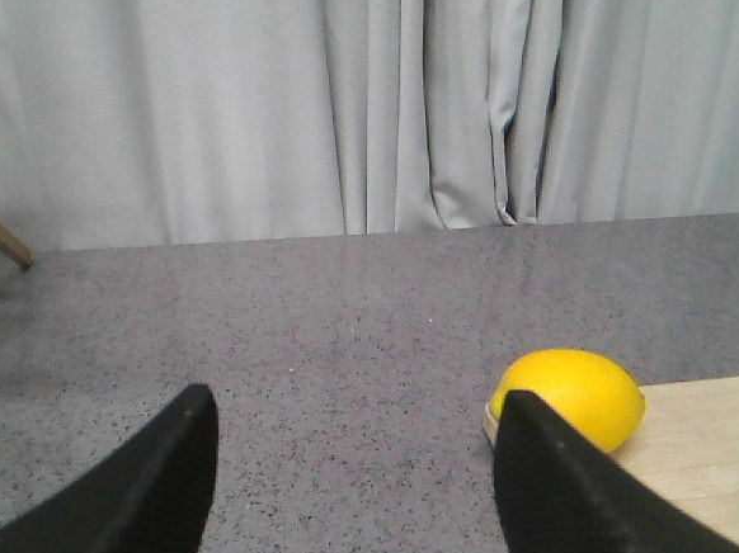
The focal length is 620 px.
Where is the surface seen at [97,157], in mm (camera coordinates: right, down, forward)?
(-281, -123, 643)

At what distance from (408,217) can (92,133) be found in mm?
349

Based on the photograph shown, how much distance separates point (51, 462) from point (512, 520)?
1.247ft

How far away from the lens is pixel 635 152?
0.773 metres

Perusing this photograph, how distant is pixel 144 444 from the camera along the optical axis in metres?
0.091

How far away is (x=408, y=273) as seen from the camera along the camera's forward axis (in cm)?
64.4

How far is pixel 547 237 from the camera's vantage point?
0.728 m

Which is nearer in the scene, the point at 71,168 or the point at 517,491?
the point at 517,491

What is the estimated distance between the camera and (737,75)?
2.326 ft

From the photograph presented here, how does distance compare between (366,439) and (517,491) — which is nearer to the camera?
(517,491)

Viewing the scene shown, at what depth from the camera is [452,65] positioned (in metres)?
0.644

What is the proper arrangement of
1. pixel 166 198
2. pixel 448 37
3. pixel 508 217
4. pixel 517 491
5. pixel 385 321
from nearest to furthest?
pixel 517 491 < pixel 385 321 < pixel 448 37 < pixel 166 198 < pixel 508 217

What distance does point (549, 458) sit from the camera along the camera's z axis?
9.5cm

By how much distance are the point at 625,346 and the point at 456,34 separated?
34.1 centimetres

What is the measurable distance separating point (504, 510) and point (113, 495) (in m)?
0.067

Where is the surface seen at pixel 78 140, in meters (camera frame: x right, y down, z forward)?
(-0.295, -0.138, 0.629)

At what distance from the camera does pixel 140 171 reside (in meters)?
0.662

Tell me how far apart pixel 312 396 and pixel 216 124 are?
0.340 m

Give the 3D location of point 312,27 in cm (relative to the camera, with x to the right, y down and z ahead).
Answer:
(-5.7, -25.0, 61.9)

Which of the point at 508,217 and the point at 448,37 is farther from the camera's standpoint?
the point at 508,217

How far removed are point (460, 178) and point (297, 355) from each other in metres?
0.317

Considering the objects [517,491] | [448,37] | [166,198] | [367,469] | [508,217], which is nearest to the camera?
[517,491]

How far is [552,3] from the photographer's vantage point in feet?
2.048
